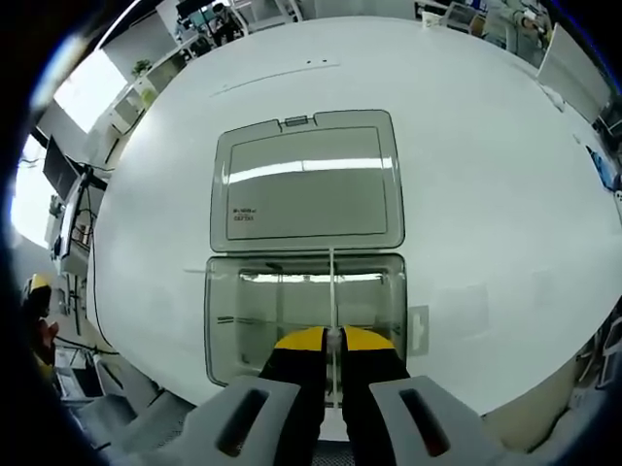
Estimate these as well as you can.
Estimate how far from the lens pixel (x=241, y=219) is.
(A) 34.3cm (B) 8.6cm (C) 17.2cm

(C) 17.2cm

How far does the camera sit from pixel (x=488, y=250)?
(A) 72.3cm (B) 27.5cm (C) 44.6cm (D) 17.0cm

(D) 17.0cm

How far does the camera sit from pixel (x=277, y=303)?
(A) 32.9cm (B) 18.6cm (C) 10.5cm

(B) 18.6cm

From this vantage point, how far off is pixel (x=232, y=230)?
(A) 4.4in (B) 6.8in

(B) 6.8in

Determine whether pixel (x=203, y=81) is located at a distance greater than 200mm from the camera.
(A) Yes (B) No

(A) Yes

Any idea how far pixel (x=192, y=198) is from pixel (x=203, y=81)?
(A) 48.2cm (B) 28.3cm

(A) 48.2cm

